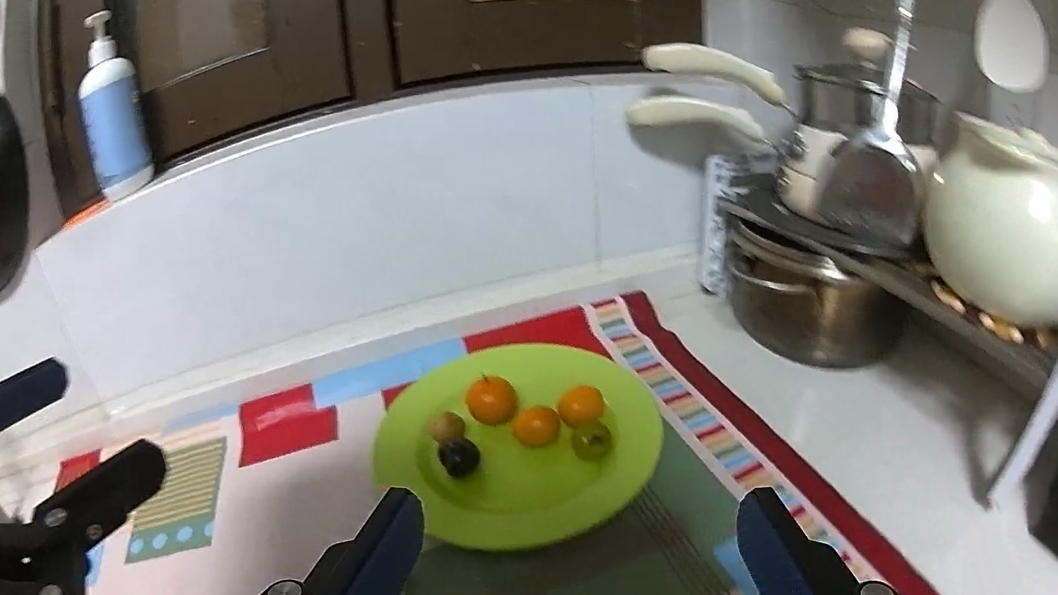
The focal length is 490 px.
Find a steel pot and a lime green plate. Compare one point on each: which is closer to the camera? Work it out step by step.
Steel pot: pixel (814, 314), depth ≈ 41.0 cm
Lime green plate: pixel (526, 497), depth ≈ 33.0 cm
Compare the depths: 33.0 < 41.0
Closer to the camera: lime green plate
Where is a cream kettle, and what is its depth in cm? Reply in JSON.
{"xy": [979, 202], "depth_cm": 23.2}
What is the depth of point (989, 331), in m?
0.253
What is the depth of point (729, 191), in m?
0.487
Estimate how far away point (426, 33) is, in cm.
38.5
